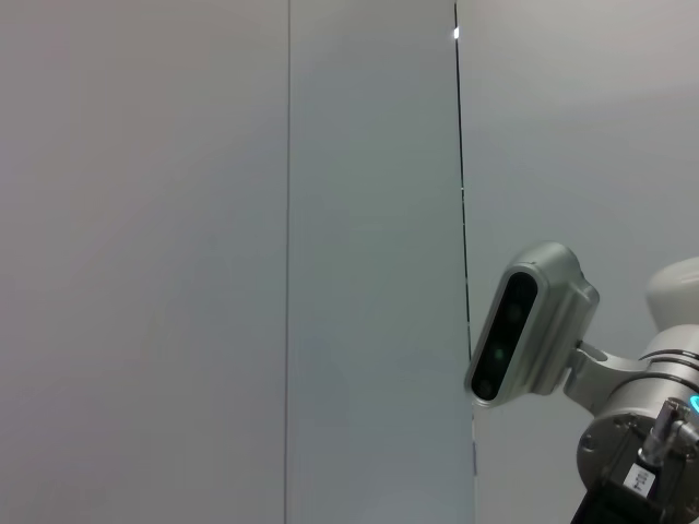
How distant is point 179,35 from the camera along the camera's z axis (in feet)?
1.829

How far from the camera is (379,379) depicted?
0.715 metres

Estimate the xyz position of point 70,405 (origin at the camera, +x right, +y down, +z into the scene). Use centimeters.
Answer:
(-18.2, 9.5, 45.1)

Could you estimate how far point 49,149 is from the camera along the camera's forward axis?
46.4 cm

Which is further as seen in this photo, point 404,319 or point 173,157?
point 404,319

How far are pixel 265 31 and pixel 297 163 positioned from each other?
12.7cm

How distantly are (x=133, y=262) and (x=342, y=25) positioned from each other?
0.371 metres

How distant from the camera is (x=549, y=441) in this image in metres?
0.834

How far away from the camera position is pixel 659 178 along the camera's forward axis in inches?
30.88

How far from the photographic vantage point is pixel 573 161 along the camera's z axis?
0.826 metres

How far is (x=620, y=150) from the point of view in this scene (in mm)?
804

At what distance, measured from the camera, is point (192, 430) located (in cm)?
52.2

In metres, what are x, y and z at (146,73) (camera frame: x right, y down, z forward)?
(-0.154, -0.151, 0.530)

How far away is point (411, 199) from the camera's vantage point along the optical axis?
2.575ft

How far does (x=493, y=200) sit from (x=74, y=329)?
1.865ft

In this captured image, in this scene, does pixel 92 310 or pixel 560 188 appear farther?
pixel 560 188

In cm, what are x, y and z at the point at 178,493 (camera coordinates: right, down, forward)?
(-12.4, 17.3, 50.7)

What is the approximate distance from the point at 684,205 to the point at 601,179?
9.6 cm

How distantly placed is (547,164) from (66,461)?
64.4 cm

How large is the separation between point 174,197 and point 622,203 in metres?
0.540

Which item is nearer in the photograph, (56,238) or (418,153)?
(56,238)
